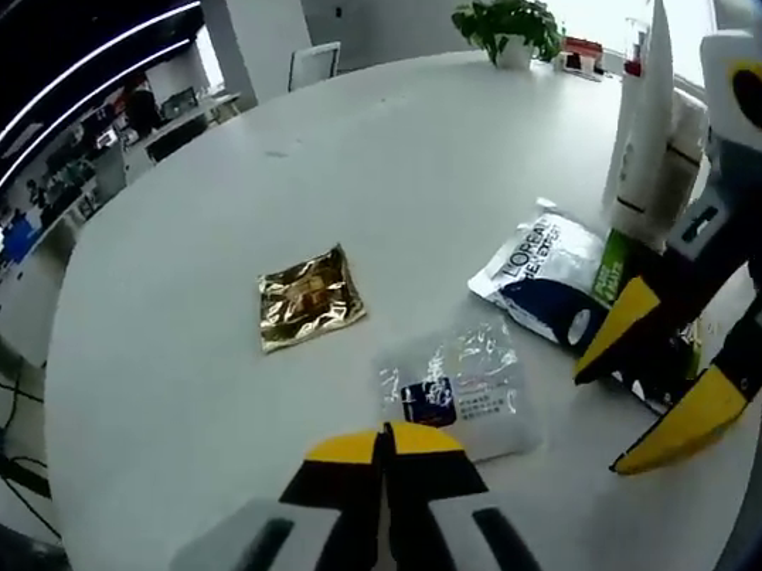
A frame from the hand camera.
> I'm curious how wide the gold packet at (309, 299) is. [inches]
around 2.4 inches
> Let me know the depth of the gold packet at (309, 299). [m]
around 0.181 metres
